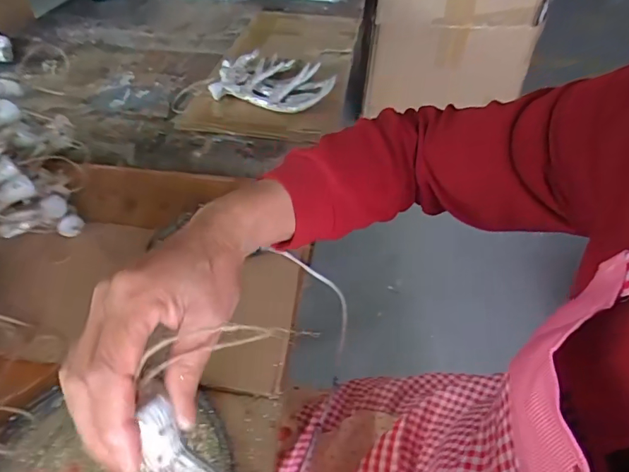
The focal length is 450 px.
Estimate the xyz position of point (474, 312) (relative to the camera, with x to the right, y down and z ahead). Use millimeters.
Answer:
(468, 225, 1348)

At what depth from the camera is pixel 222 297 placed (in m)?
0.246

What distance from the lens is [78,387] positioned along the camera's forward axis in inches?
7.88

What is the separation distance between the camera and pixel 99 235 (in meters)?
0.589

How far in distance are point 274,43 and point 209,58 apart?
0.672ft

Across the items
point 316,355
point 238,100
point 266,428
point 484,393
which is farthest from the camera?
point 316,355

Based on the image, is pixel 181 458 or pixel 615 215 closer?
pixel 181 458

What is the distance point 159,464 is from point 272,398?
0.823 feet

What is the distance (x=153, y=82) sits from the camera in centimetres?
96.2

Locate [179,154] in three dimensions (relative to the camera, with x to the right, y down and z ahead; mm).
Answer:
(-237, -143, 768)

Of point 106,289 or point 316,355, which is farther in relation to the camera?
point 316,355

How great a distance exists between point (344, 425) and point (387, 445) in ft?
0.193

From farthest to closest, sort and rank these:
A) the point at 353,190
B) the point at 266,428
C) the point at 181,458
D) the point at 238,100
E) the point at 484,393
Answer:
the point at 238,100, the point at 484,393, the point at 266,428, the point at 353,190, the point at 181,458

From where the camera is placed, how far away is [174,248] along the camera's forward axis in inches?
9.54

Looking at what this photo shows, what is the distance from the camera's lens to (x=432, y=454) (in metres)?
0.444

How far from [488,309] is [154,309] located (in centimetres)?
128.4

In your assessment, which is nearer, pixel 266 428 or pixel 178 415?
pixel 178 415

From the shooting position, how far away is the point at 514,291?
134.2 centimetres

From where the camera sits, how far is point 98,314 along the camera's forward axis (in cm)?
21.9

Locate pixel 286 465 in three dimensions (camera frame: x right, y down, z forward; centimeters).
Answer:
(-3.2, 26.3, 51.0)

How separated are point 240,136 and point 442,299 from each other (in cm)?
81.3

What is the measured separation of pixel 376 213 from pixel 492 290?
3.548 feet

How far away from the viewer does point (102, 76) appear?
999mm
